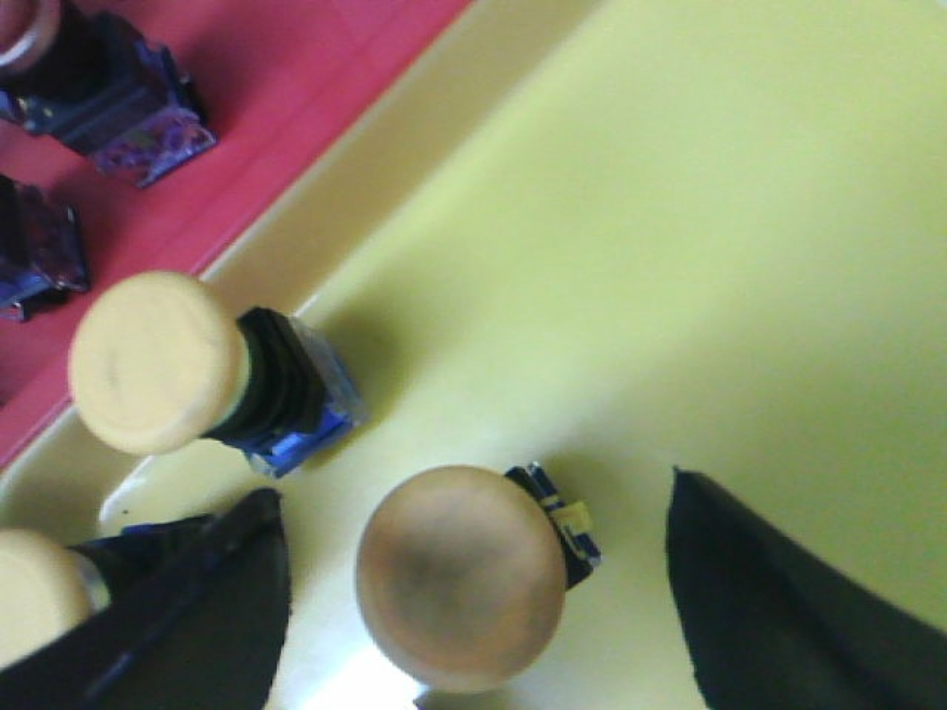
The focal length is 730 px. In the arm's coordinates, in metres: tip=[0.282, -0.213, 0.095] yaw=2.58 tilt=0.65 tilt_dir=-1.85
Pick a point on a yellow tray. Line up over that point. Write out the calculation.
Yellow tray: at (629, 240)
Going straight down, the gripper lands at: (500, 537)
Offset right in the picture ~ 0.026 m
Offset up in the picture ~ 0.080 m
Picture right, in the arm's axes = (cos(yaw), sin(yaw)) = (cos(2.58), sin(2.58)) = (-0.846, 0.533)
Picture up, in the arm's axes = (-sin(yaw), cos(yaw)) = (-0.533, -0.846)
Move = offset right * picture right + offset up * picture up = 0.026 * (-0.846, 0.533) + 0.080 * (-0.533, -0.846) = (-0.065, -0.054) m
Target = tip + move = (0.282, -0.213) + (-0.065, -0.054) = (0.217, -0.267) m
Length of the move = sqrt((-0.065)**2 + (-0.054)**2) = 0.085 m
Already lined up (within 0.02 m)? 0.085 >= 0.02, so no
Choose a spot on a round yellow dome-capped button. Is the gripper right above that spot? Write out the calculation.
Round yellow dome-capped button: at (159, 361)
Going straight down, the gripper lands at: (500, 537)
Offset right in the picture ~ -0.069 m
Offset up in the picture ~ 0.036 m
Picture right, in the arm's axes = (cos(yaw), sin(yaw)) = (cos(2.58), sin(2.58)) = (-0.846, 0.533)
Picture up, in the arm's axes = (-sin(yaw), cos(yaw)) = (-0.533, -0.846)
Move = offset right * picture right + offset up * picture up = -0.069 * (-0.846, 0.533) + 0.036 * (-0.533, -0.846) = (0.039, -0.067) m
Target = tip + move = (0.282, -0.213) + (0.039, -0.067) = (0.321, -0.280) m
Length of the move = sqrt(0.039**2 + (-0.067)**2) = 0.078 m
Lined up (within 0.02 m)? 0.078 >= 0.02, so no
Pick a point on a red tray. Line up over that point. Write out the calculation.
Red tray: at (287, 74)
Going straight down, the gripper lands at: (500, 537)
Offset right in the picture ~ -0.081 m
Offset up in the picture ~ 0.151 m
Picture right, in the arm's axes = (cos(yaw), sin(yaw)) = (cos(2.58), sin(2.58)) = (-0.846, 0.533)
Picture up, in the arm's axes = (-sin(yaw), cos(yaw)) = (-0.533, -0.846)
Move = offset right * picture right + offset up * picture up = -0.081 * (-0.846, 0.533) + 0.151 * (-0.533, -0.846) = (-0.012, -0.171) m
Target = tip + move = (0.282, -0.213) + (-0.012, -0.171) = (0.270, -0.384) m
Length of the move = sqrt((-0.012)**2 + (-0.171)**2) = 0.171 m
Already lined up (within 0.02 m)? 0.171 >= 0.02, so no
